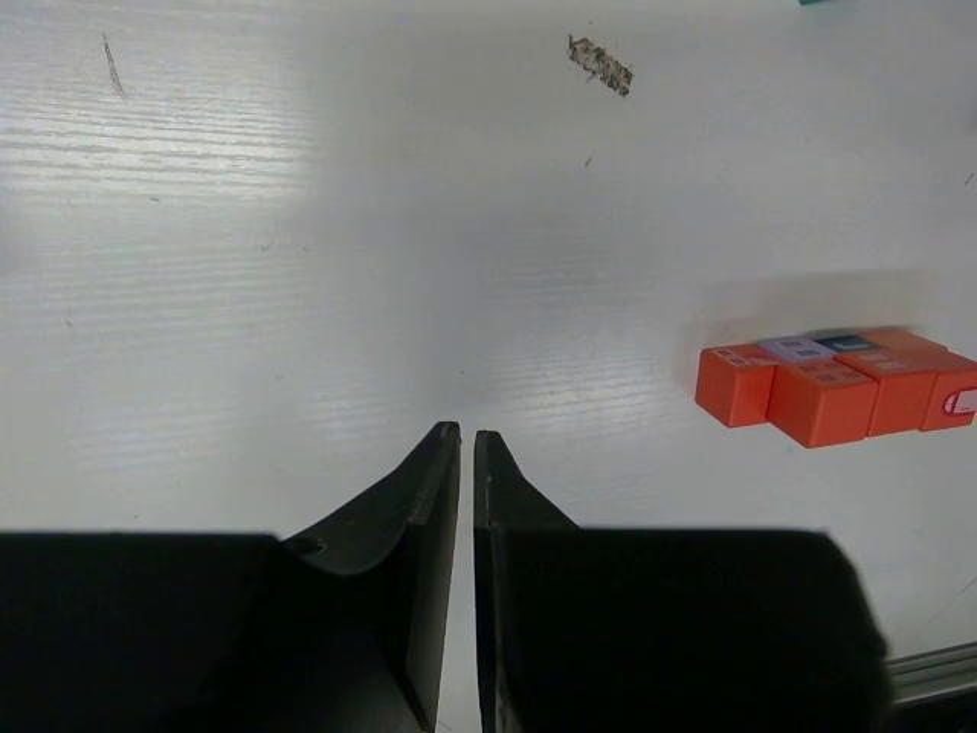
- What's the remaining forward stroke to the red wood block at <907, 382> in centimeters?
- ~7.9 centimeters
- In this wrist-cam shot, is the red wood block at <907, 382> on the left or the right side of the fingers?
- right
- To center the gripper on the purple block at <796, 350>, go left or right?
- right
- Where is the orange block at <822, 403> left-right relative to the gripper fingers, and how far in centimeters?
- right by 14.6 centimeters
